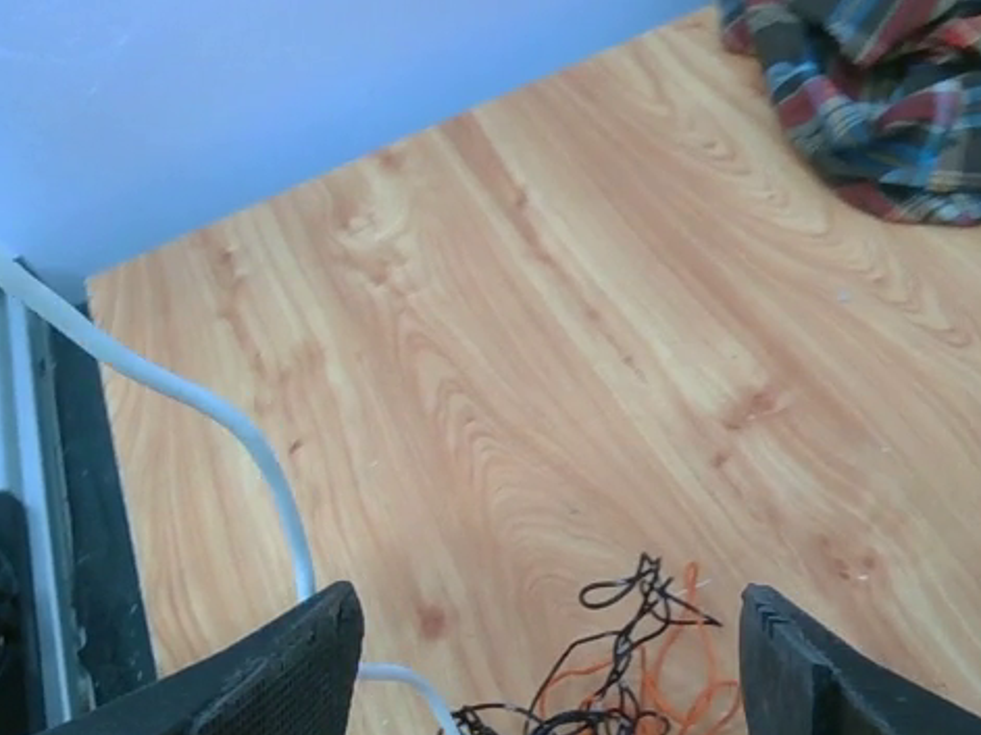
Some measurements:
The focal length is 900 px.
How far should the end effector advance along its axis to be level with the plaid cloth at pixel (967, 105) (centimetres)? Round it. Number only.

36

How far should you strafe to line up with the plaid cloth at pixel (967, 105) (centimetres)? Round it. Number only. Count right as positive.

20

